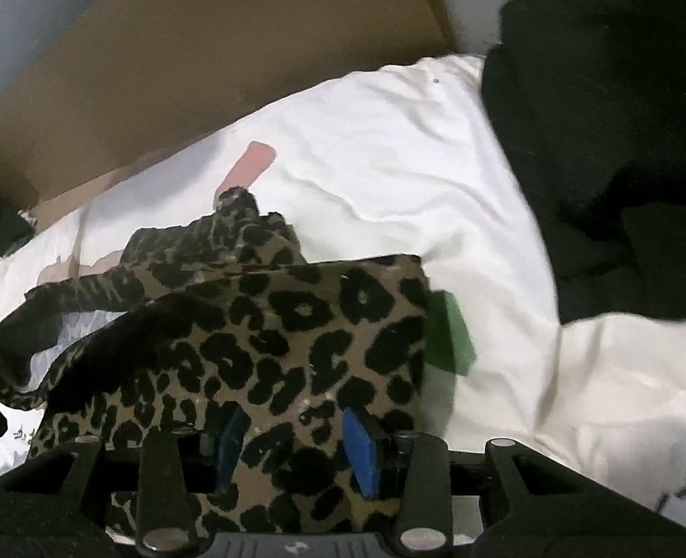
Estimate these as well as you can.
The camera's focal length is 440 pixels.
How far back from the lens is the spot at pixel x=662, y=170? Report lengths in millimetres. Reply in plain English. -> The camera is 163 millimeters from the spot at pixel x=662, y=170.
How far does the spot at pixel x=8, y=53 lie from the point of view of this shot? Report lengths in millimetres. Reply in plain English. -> 458 millimeters.
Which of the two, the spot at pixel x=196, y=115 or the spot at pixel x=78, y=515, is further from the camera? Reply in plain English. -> The spot at pixel x=196, y=115.
